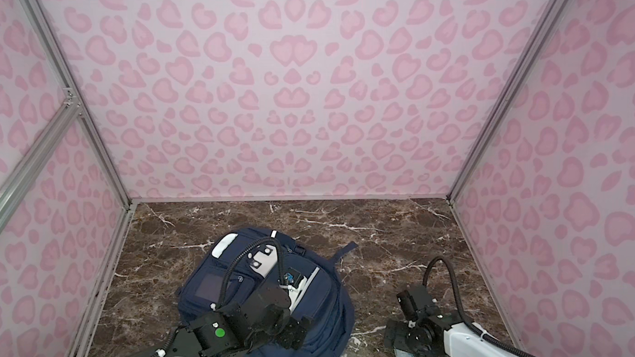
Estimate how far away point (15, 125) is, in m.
0.756
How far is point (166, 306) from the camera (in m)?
0.970
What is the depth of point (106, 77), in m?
0.932
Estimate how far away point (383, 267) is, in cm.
104.8
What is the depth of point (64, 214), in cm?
93.9
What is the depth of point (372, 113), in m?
1.024
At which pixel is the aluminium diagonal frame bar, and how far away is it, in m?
(3, 188), 0.710 m
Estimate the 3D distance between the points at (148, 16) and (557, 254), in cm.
115.2
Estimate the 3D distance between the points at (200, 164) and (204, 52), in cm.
36.5
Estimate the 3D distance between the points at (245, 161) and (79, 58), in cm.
53.2
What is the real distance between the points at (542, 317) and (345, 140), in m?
0.717
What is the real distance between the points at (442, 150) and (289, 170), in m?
0.506
